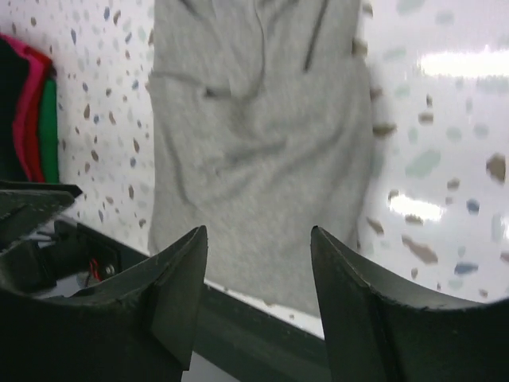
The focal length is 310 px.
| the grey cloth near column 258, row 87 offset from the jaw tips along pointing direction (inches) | 6.4 |
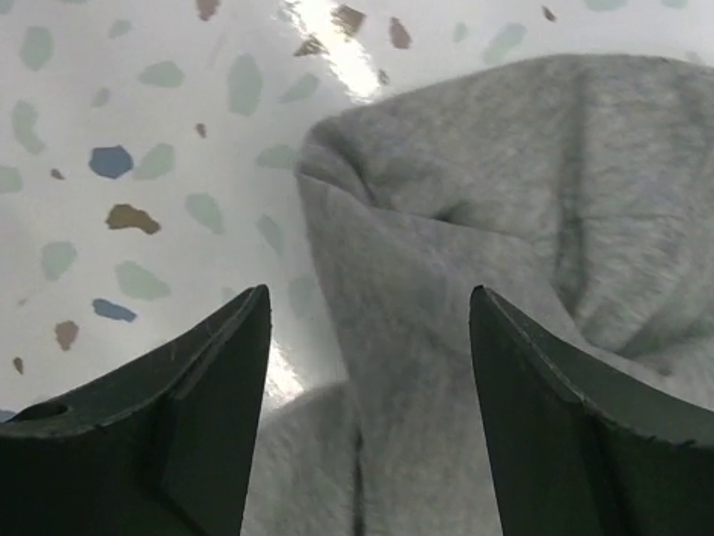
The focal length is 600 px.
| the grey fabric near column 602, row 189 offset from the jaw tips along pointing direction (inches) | 1.8 |
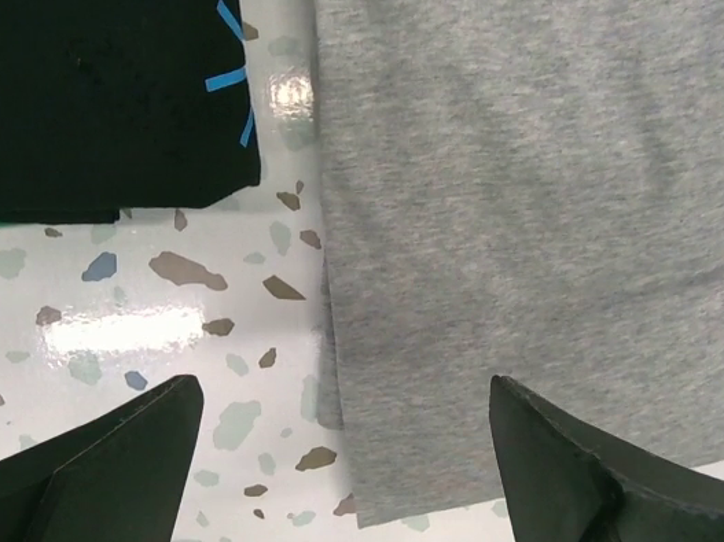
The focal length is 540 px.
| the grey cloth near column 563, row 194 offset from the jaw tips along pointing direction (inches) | 3.2 |
